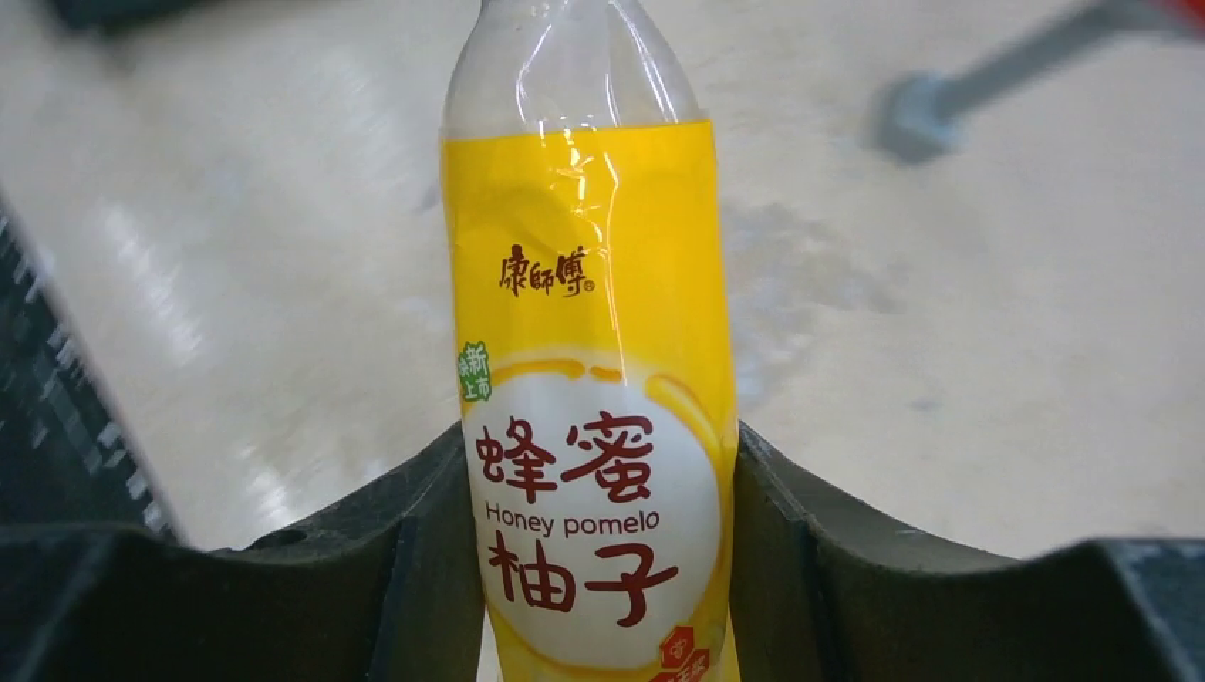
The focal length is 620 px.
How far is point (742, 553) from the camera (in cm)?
11.3
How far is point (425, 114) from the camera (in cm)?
26.0
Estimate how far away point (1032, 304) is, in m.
0.352
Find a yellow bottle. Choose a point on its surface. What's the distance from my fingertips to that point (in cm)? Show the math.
Where the fingertips would meet: at (606, 459), depth ≈ 14.8 cm
Yellow bottle: at (591, 354), depth ≈ 9.6 cm
Ahead = object depth - fingertip depth = 9.6 - 14.8 = -5.2 cm
Right of the fingertips ≈ -0.2 cm
Down from the fingertips ≈ -2.5 cm
Straight-line distance = sqrt(ahead^2 + right^2 + down^2) = sqrt((-5.2)^2 + (-0.2)^2 + (-2.5)^2) = 5.8 cm
